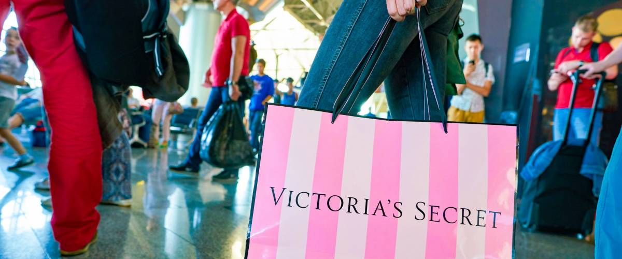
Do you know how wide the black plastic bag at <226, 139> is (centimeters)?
35.4
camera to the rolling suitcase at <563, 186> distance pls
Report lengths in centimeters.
332.9
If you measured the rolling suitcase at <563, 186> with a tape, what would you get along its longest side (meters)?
1.014
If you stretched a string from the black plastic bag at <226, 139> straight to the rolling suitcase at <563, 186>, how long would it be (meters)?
2.324
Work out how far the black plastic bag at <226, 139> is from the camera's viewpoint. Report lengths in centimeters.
402.4
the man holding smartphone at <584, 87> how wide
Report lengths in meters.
0.445
